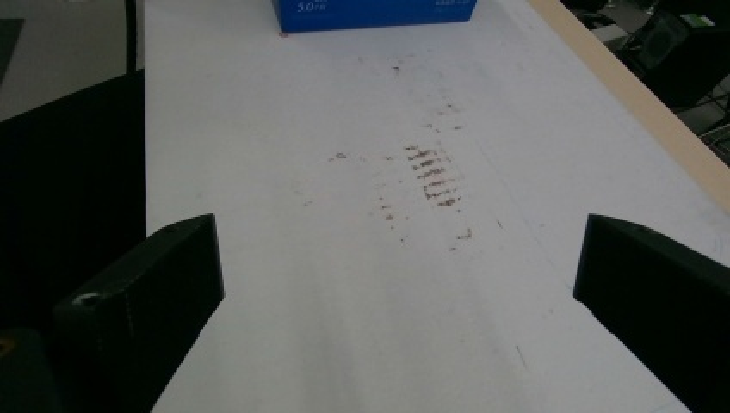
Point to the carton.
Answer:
(374, 14)

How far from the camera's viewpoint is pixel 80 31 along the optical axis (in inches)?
55.47

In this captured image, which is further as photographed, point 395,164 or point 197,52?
point 197,52

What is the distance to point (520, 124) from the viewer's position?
1.282ft

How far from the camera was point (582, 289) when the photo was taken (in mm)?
95

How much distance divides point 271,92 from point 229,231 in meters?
0.161

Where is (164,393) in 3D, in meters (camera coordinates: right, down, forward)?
(-0.122, 0.114, 0.226)

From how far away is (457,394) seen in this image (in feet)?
0.795

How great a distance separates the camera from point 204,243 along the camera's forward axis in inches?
3.45

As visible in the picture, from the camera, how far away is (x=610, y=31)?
1.503 m

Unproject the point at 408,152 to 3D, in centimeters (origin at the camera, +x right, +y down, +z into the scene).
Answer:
(4.2, -5.0, 35.3)

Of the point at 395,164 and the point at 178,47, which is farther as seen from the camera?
the point at 178,47

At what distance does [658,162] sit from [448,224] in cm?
24.9

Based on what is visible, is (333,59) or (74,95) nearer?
(333,59)

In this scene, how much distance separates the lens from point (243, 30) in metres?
0.426

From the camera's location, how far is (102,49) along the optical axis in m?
1.367

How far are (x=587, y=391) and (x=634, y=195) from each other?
0.201m

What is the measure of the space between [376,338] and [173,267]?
204 millimetres
